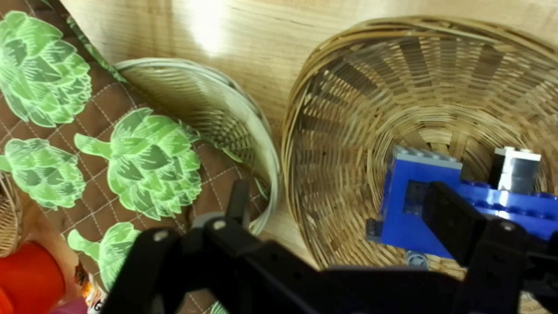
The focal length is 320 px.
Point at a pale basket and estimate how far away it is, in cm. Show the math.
Pixel: (209, 100)
Edge pixels: (162, 58), (279, 198)
Apparent size = √((279 − 162)² + (198 − 58)²) = 182 px
Real size ≈ 13.2 cm
Depth = focal length × real size ÷ apparent size = 320 × 13.2 ÷ 182 = 23.2 cm
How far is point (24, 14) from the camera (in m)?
0.222
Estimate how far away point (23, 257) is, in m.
0.408
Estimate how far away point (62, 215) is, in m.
0.258
